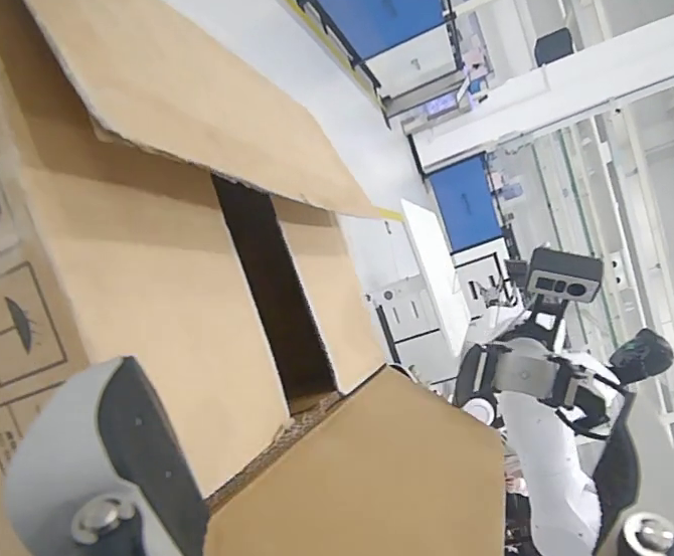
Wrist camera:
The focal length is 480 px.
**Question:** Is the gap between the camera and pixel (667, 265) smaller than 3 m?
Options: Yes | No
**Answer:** No

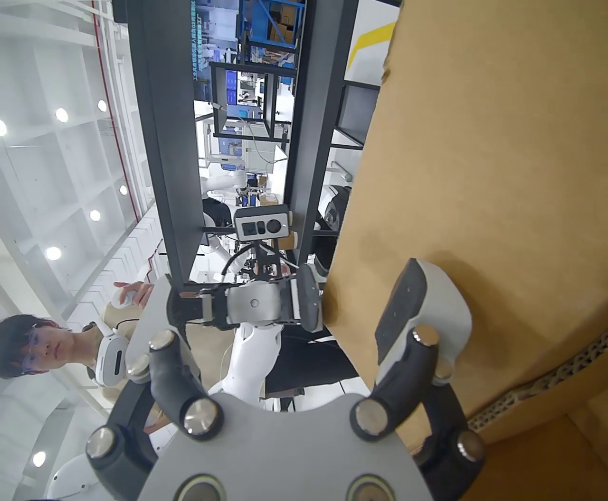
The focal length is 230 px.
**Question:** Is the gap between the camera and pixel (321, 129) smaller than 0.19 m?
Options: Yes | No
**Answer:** No

